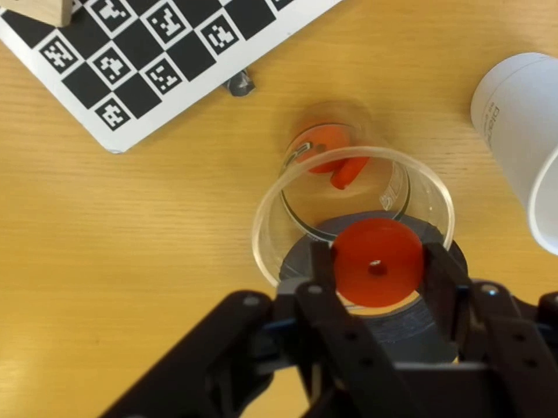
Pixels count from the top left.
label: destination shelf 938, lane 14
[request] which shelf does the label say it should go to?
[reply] it should go to shelf 938.
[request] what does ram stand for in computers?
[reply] random access memory
[request] Between point (208, 116) and the orange token at (376, 284), which is further from where the shot was taken?
[reply] point (208, 116)
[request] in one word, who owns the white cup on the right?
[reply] unknown, the photo can't show who owns it.
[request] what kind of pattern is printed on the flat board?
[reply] it has a black and white checkerboard pattern with small square codes in the white squares.
[request] How much distance separates the camera from point (122, 144), in inches? Just the number.
[reply] 10.4
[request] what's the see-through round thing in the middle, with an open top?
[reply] a clear plastic cup
